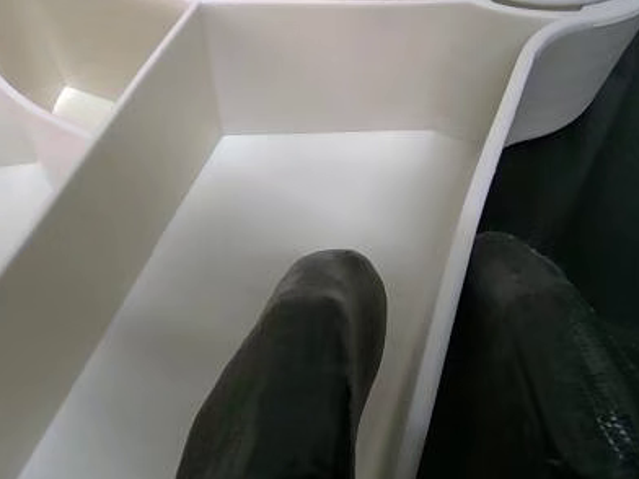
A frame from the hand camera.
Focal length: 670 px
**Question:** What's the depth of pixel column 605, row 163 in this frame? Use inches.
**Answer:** 6.0 inches

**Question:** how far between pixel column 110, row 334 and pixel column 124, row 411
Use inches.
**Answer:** 0.6 inches

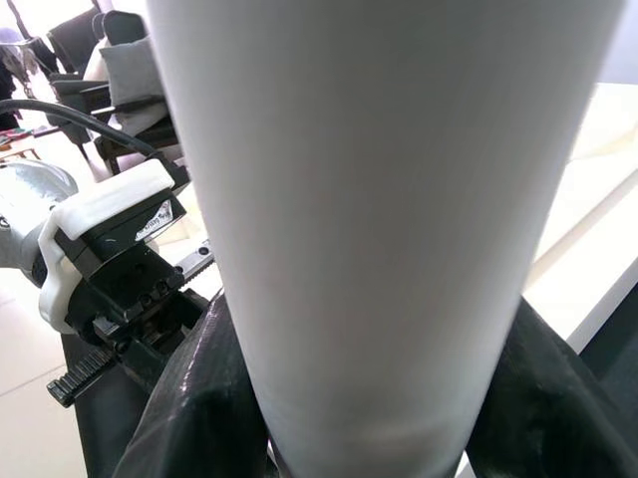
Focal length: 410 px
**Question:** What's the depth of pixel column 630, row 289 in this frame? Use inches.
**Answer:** 8.8 inches

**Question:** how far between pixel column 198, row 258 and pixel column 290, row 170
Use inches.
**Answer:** 7.0 inches

